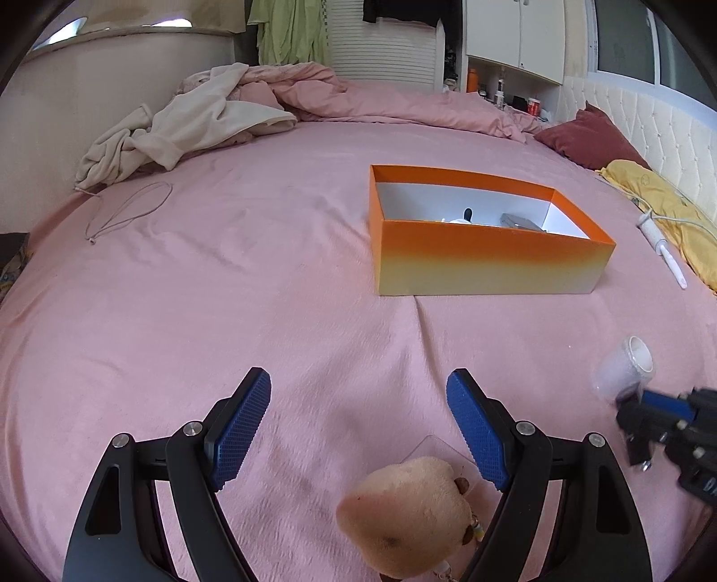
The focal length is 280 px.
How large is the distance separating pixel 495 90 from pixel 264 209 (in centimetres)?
167.2

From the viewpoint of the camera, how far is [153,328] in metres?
0.181

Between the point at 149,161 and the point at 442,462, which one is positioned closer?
the point at 442,462

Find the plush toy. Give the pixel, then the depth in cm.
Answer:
(408, 514), 8.1 cm

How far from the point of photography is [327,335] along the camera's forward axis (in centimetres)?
18.1

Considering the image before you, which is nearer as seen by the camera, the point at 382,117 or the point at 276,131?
the point at 276,131

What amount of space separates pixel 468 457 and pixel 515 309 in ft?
0.426

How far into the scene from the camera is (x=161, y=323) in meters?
0.186

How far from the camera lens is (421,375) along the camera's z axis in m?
0.157

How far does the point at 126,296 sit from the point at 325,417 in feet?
0.773

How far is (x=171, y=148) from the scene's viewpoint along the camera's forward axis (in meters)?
0.521

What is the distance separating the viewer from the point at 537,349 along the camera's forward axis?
0.169 m

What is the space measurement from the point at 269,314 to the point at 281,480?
0.384 ft

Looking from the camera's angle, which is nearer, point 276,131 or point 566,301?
point 566,301

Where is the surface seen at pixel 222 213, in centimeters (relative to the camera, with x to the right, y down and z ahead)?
(-17.5, -11.4, 32.1)

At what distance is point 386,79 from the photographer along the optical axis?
3.668 ft

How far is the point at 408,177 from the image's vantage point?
0.859 ft

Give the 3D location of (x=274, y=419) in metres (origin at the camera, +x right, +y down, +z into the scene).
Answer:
(-0.045, 0.066, 0.138)
